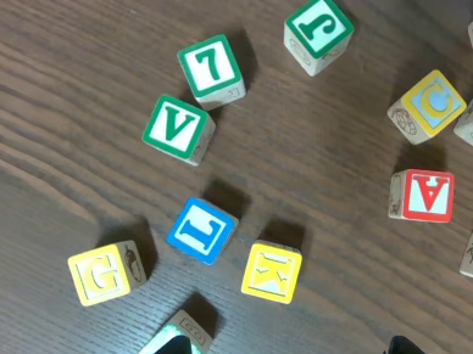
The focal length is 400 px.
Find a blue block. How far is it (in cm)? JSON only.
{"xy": [202, 229], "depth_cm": 22.7}
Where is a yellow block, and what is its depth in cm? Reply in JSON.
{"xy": [273, 267], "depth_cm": 22.8}
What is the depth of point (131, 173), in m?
0.26
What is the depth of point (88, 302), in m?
0.23
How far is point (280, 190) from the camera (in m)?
0.26
